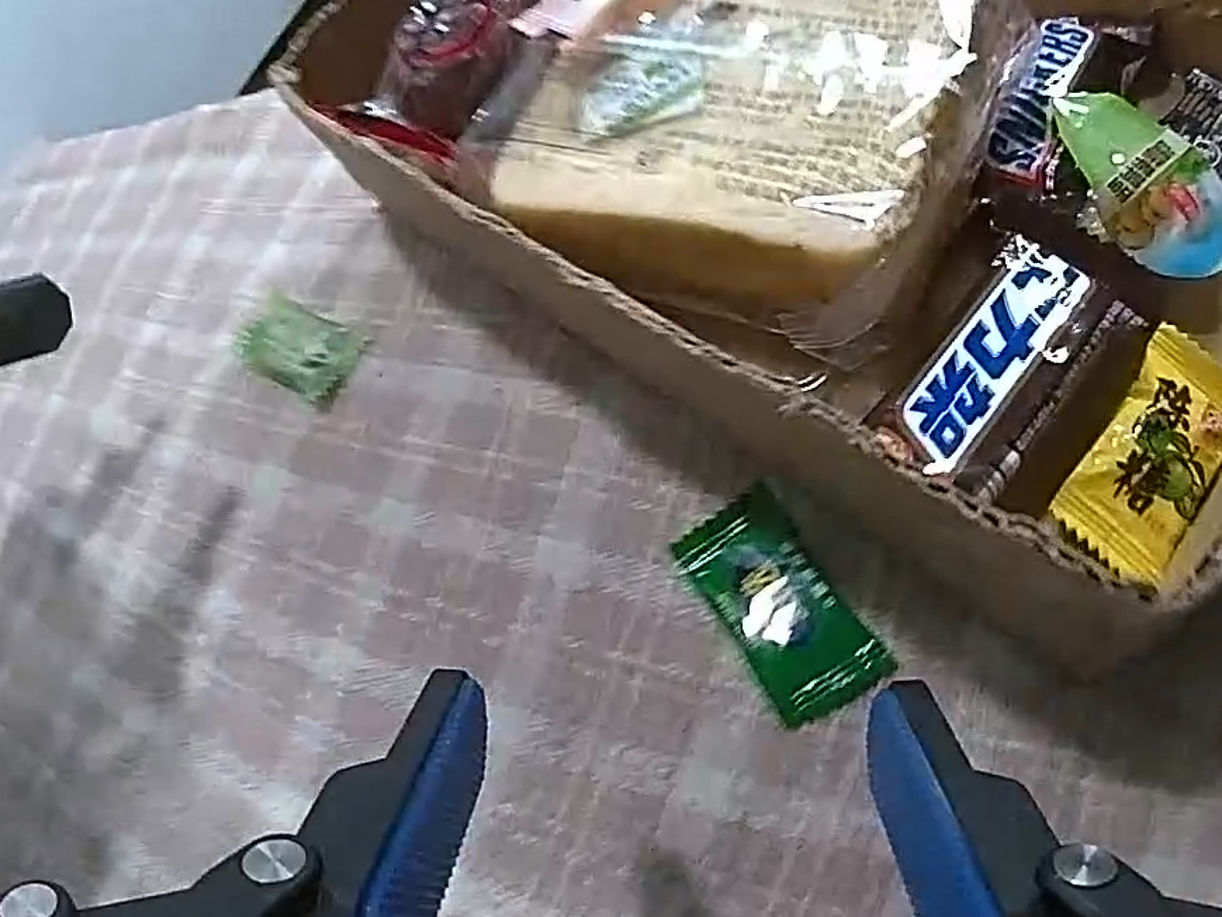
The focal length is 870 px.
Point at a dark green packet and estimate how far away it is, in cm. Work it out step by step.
Location: (799, 636)
Endpoints: (719, 514), (846, 703)
Size in pixels = sqrt((846 - 719)^2 + (703 - 514)^2) = 228 px
True size: about 4.7 cm
Distance = focal length * true size / size in pixels = 870 * 4.7 / 228 = 17.9 cm
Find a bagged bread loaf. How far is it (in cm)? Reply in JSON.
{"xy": [760, 146], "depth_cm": 16.4}
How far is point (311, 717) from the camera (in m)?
0.196
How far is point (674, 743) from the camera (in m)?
0.171
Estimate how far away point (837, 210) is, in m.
0.154
